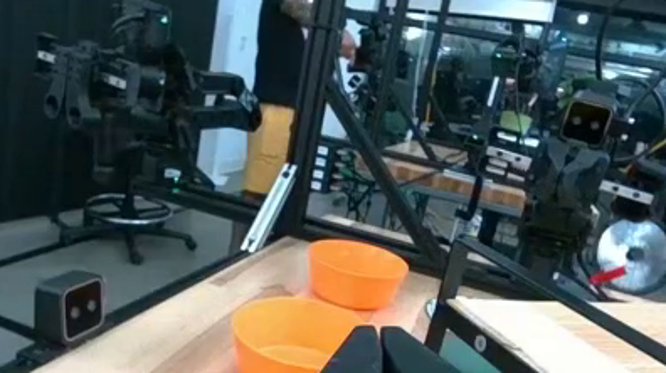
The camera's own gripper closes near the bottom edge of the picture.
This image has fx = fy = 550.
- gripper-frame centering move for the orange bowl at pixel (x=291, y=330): left: 5.6cm / down: 17.9cm
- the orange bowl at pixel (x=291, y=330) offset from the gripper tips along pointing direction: 36.0cm
